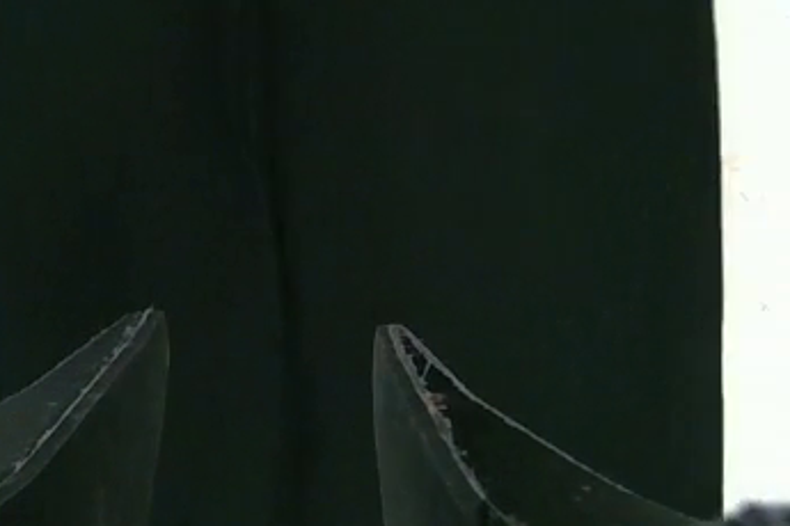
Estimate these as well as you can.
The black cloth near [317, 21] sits 10.3 in from the camera.
